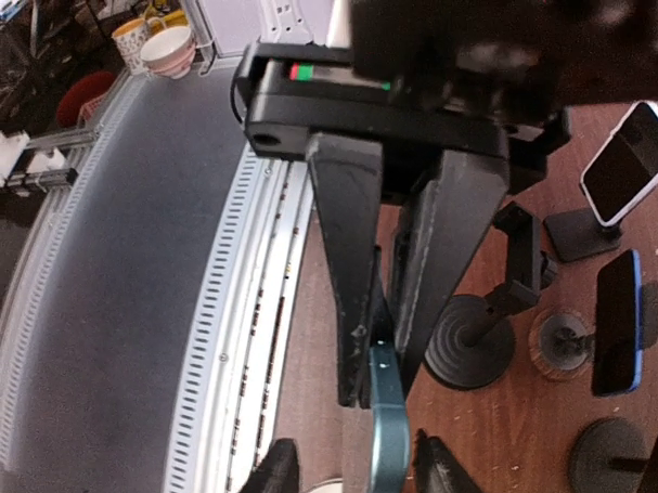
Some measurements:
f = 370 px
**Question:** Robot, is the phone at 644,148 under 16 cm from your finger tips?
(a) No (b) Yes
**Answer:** a

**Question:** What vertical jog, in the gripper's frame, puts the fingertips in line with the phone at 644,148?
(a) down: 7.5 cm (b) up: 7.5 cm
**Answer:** b

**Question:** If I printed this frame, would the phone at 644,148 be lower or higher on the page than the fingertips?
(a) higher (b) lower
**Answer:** a

